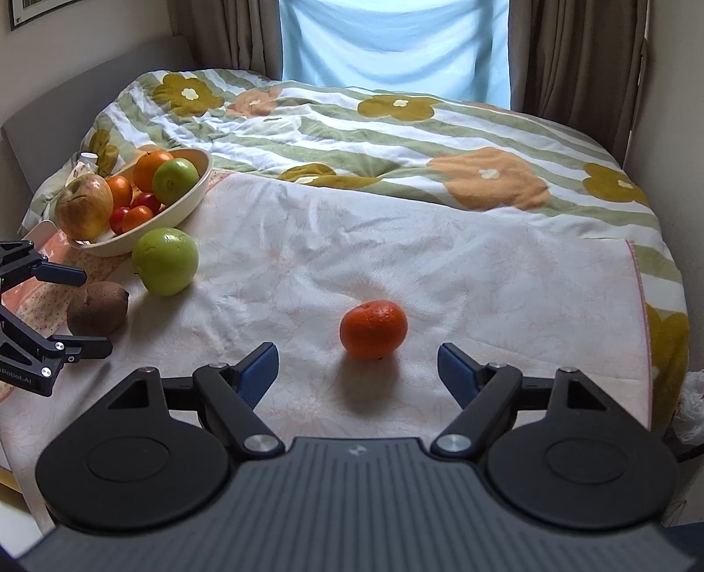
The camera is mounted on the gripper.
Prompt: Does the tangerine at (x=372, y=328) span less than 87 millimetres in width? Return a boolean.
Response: true

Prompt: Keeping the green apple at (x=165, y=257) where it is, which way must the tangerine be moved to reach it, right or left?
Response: left

